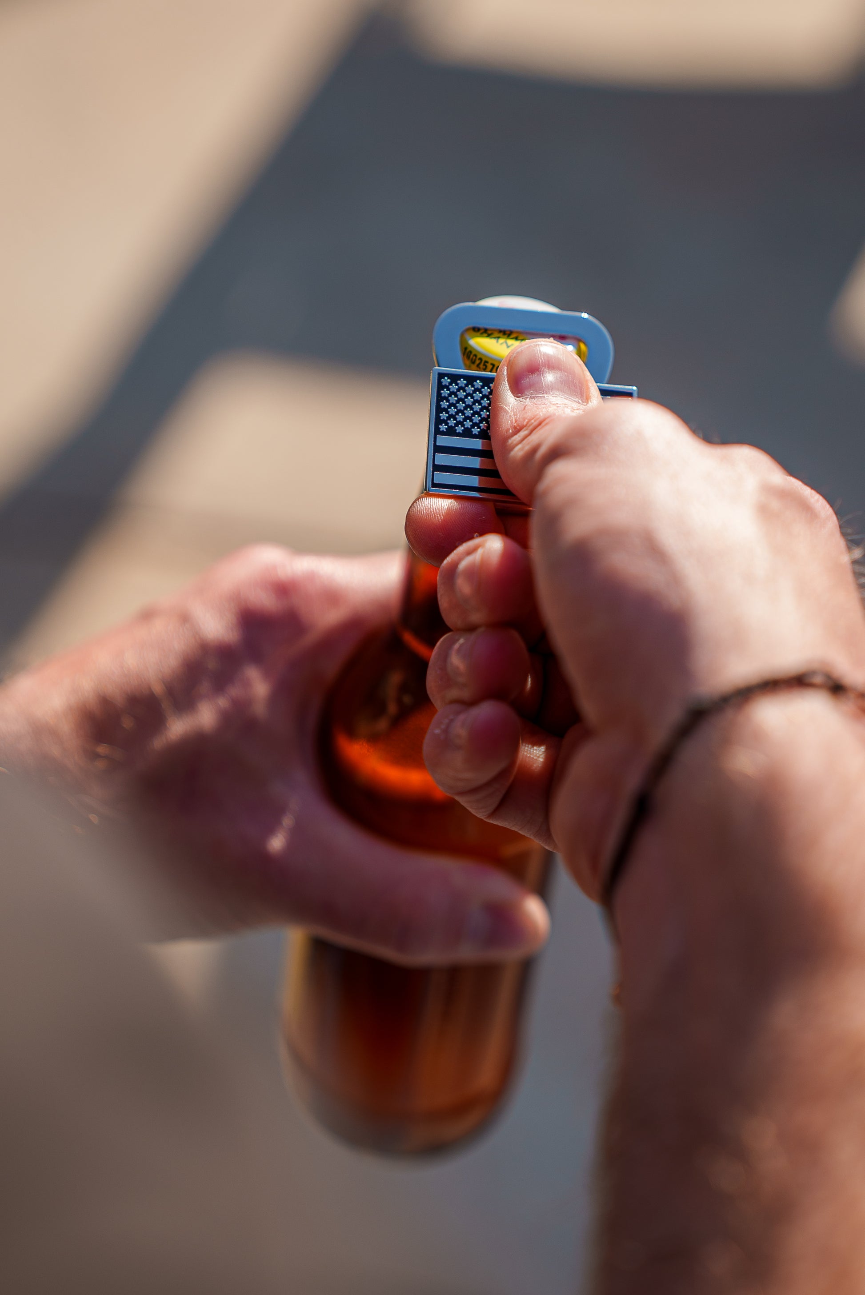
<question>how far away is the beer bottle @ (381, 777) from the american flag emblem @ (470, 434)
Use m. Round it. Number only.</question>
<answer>0.10</answer>
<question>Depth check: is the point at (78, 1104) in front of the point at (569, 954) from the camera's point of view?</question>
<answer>yes</answer>
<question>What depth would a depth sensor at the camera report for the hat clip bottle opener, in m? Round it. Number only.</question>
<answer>0.25</answer>
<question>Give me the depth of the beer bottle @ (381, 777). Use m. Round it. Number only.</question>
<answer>0.32</answer>
